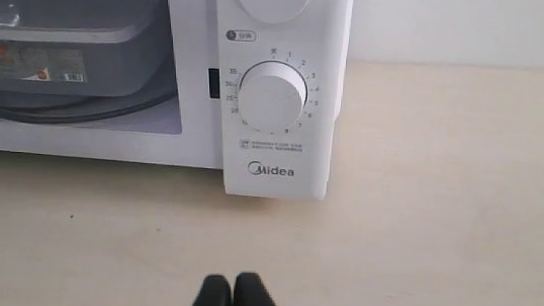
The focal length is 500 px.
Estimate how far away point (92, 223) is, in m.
0.40
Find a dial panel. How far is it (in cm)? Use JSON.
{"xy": [275, 179], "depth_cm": 36.9}
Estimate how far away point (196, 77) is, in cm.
37.0
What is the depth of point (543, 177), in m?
0.42
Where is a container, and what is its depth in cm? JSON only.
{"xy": [56, 36], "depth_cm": 40.6}
